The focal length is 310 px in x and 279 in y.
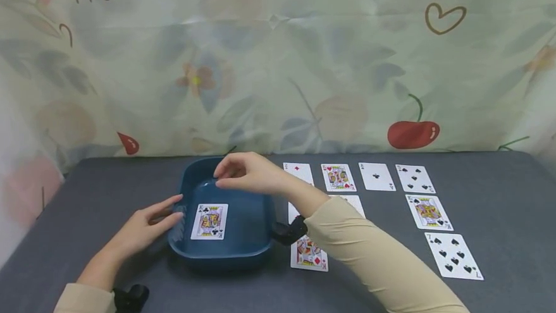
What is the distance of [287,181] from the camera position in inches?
16.13

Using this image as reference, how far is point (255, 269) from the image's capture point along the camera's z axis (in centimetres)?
48.3

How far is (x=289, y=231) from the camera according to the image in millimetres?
411

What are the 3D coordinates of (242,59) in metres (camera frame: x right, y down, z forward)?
(-0.063, -0.189, 0.557)

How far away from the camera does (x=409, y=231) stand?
0.554m

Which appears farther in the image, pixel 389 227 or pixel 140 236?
pixel 389 227

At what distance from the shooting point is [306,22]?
52.9cm

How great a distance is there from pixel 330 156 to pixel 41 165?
596mm

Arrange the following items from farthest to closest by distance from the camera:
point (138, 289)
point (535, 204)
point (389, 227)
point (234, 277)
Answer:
point (535, 204), point (389, 227), point (234, 277), point (138, 289)

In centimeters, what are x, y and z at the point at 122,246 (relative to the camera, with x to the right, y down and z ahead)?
(-20.9, 13.5, 39.8)

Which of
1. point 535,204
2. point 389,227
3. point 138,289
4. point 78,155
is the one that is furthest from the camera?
point 78,155

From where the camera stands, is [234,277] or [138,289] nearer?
[138,289]

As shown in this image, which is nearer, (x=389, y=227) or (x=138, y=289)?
(x=138, y=289)

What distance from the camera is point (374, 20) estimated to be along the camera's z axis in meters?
0.536

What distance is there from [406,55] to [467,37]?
0.089m

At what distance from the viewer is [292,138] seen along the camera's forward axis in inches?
27.37

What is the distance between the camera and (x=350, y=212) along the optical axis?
373 mm

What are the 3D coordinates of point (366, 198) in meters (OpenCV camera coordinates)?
(0.165, 0.088, 0.616)

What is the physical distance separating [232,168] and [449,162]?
0.503 m

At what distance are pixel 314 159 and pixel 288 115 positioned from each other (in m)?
0.130

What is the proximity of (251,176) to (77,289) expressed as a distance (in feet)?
0.858

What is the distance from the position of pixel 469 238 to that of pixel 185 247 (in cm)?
46.4

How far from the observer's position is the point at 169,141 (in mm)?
665
